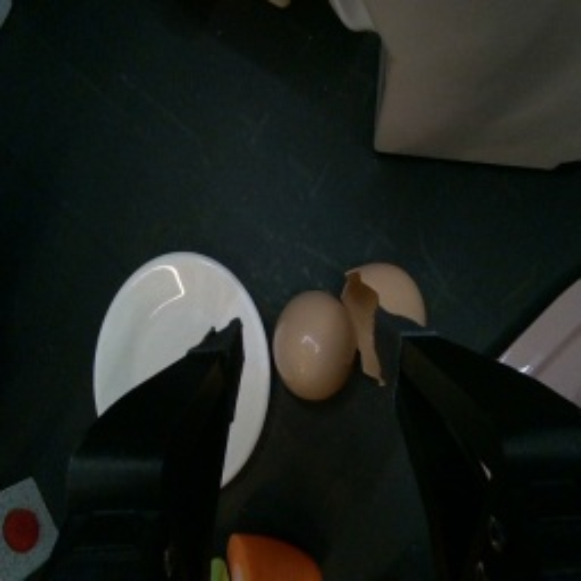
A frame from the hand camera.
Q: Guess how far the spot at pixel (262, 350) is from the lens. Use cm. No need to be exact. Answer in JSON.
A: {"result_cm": 19}
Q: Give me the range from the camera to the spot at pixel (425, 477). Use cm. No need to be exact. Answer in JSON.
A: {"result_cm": 11}
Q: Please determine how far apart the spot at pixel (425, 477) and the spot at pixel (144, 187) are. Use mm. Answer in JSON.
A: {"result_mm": 194}
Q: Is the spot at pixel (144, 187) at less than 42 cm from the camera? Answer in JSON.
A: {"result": true}
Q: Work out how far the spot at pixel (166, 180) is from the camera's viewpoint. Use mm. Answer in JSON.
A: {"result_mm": 216}
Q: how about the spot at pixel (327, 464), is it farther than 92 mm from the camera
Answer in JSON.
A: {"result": true}
